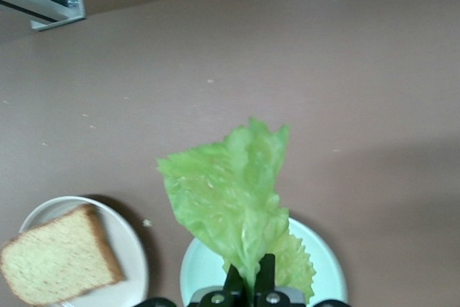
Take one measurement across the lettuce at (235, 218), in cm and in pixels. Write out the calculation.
Real size ≈ 7.1 cm
Edges: (222, 142), (250, 299)
Size in the image = sqrt((250 - 222)^2 + (299 - 142)^2) = 159 px
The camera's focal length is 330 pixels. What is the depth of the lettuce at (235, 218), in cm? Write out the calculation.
Distance from the camera = focal length * real size / size in the image = 330 * 7.1 / 159 = 14.7 cm
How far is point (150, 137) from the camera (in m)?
0.435
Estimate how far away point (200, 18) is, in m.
0.409
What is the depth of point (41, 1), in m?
0.398
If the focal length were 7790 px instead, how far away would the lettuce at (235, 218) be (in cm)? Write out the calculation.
Distance from the camera = focal length * real size / size in the image = 7790 * 7.1 / 159 = 347.9 cm
